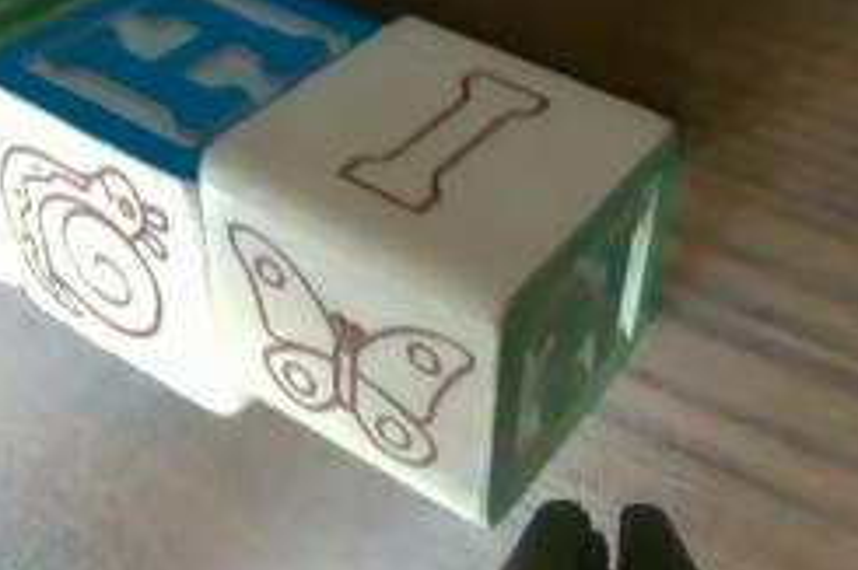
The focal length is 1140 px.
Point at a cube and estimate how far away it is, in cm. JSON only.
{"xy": [439, 194], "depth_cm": 9.1}
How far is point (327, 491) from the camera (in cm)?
17.4
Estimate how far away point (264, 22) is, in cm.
11.3
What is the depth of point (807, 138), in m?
0.098
